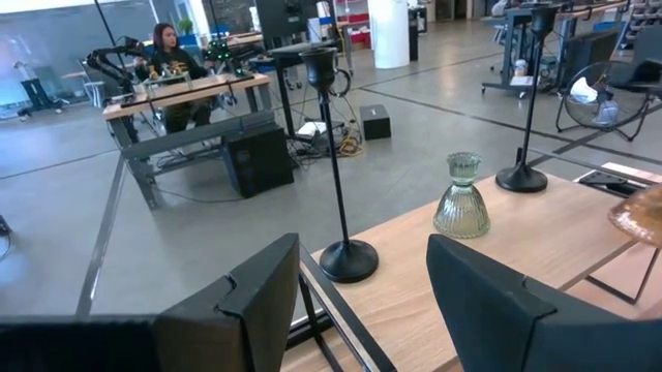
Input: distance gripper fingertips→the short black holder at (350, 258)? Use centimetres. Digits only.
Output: 26.8
